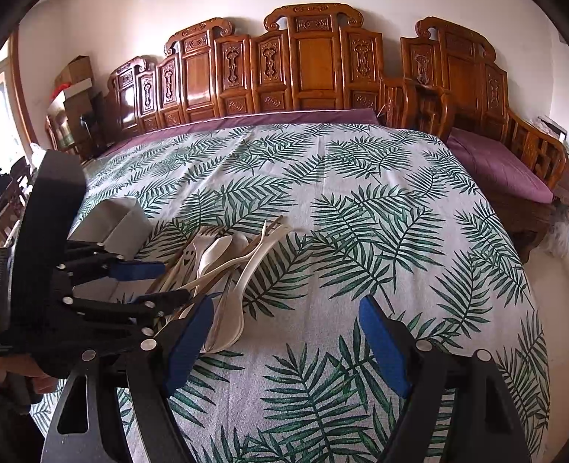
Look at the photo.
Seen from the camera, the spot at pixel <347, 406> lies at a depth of 129 millimetres.
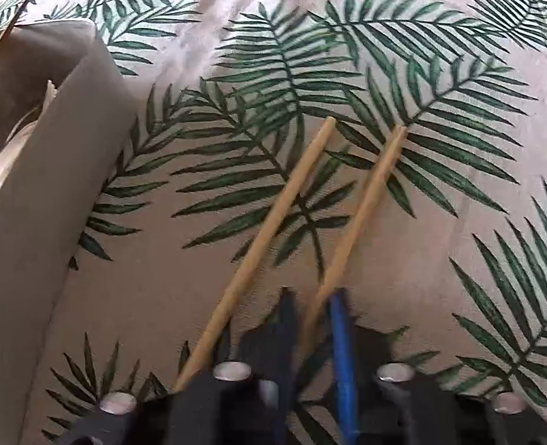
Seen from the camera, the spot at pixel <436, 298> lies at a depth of 126 millimetres.
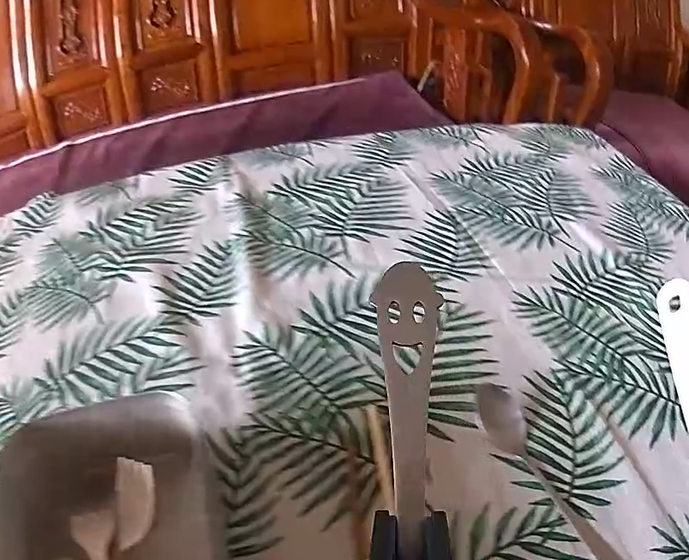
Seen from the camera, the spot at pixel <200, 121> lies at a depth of 1056 millimetres.
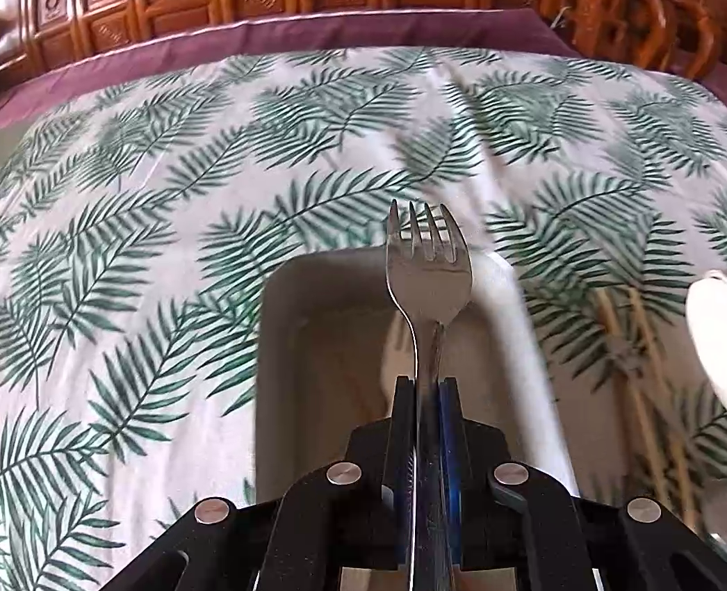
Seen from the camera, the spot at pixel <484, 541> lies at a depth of 67 millimetres.
